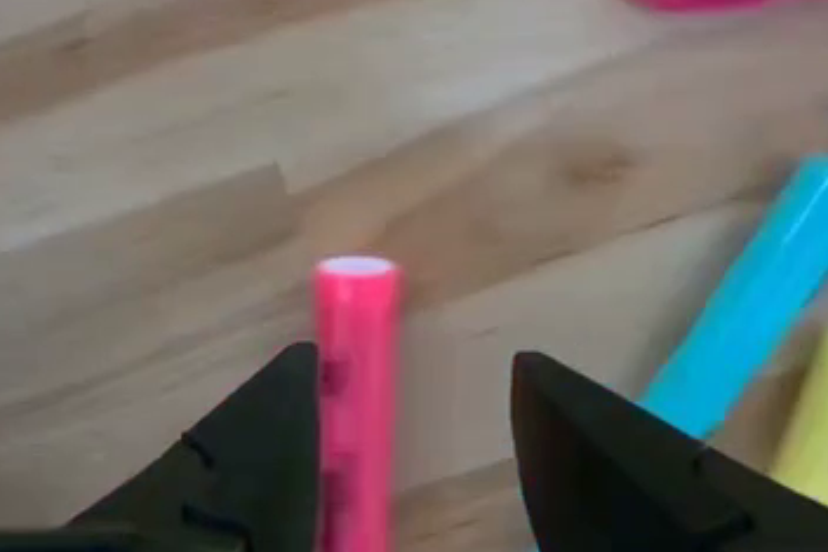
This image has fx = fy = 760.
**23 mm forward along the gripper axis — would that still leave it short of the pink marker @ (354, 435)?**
Yes.

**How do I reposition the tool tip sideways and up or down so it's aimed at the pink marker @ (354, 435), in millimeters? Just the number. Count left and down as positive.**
[11, 43]

